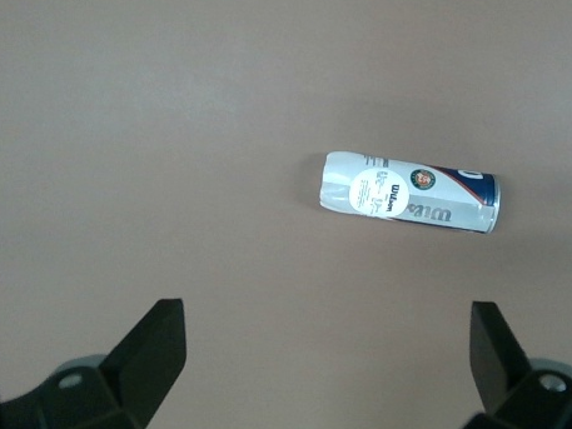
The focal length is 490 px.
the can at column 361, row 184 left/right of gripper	right
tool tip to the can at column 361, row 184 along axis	411 millimeters
